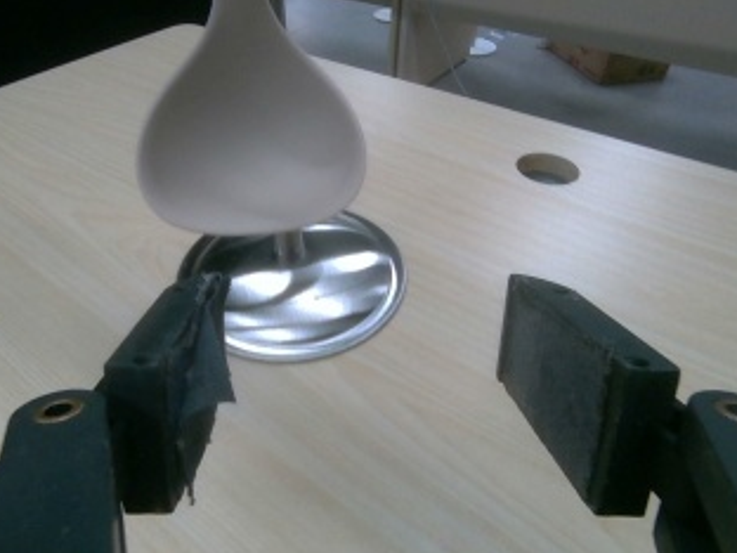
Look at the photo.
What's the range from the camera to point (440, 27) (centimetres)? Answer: Point (440, 27) lies at roughly 197.3 centimetres from the camera.
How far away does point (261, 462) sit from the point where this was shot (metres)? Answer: The camera sees point (261, 462) at a depth of 0.243 metres.
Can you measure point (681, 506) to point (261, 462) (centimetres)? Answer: In the real scene, point (681, 506) and point (261, 462) are separated by 20.5 centimetres, point to point.
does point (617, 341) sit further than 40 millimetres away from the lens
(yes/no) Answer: yes
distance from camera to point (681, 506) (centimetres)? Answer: Along the camera's viewing axis, point (681, 506) is 6.9 centimetres out.
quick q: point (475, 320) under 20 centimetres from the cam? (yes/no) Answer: no
